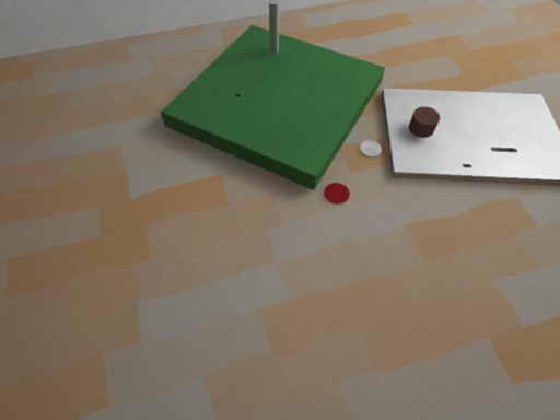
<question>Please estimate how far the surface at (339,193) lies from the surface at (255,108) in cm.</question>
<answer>13 centimeters</answer>
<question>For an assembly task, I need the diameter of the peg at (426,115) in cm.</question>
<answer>3 centimeters</answer>
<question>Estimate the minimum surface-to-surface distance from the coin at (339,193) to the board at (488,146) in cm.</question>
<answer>5 centimeters</answer>
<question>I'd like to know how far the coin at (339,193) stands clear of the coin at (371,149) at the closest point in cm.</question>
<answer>5 centimeters</answer>
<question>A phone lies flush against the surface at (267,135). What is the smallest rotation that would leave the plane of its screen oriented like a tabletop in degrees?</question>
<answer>0 degrees</answer>
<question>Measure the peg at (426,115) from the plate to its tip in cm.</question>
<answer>2 centimeters</answer>
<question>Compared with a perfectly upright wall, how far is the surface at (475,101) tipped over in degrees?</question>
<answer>90 degrees</answer>
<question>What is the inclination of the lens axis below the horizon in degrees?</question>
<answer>56 degrees</answer>
